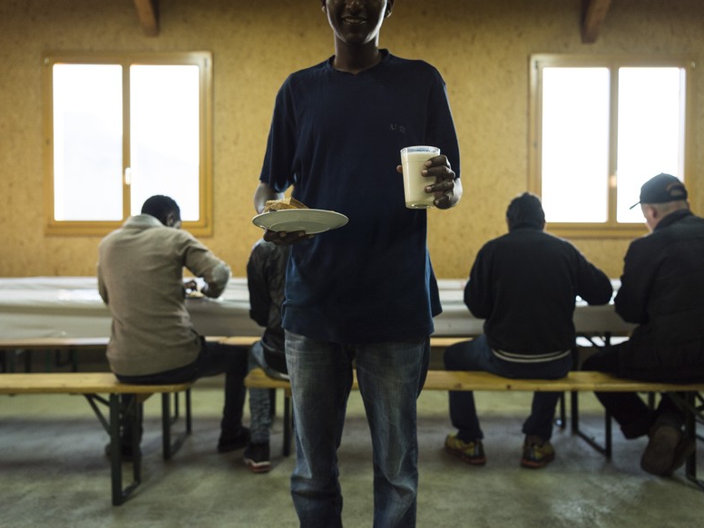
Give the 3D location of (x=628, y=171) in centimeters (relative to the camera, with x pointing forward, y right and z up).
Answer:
(497, 228, 77)

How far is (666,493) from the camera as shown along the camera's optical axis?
2333 mm

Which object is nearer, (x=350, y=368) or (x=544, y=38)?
(x=350, y=368)

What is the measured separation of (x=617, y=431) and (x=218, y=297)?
2162 mm

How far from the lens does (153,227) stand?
8.13 ft

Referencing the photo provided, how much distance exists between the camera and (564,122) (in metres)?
4.99

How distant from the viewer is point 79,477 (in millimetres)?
2542

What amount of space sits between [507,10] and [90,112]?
11.5 feet

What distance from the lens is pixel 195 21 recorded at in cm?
495

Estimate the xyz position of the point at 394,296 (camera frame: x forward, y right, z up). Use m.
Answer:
(1.16, 0.08, -0.06)

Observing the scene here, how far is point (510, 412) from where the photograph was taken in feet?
11.5

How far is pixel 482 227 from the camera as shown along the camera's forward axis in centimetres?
504

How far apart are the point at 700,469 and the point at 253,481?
6.28ft

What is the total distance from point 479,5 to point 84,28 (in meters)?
3.22

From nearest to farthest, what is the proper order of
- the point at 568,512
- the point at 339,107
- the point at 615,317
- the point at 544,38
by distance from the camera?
the point at 339,107 → the point at 568,512 → the point at 615,317 → the point at 544,38

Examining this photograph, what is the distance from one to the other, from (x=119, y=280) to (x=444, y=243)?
315cm

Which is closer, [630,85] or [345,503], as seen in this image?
[345,503]

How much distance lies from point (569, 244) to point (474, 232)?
251 cm

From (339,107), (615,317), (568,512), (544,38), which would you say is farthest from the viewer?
(544,38)

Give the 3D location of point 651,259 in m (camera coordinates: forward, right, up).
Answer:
(2.38, 1.19, 0.02)

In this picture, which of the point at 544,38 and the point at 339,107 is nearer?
the point at 339,107

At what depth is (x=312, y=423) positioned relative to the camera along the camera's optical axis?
1.22 metres

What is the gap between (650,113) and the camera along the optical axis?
196 inches
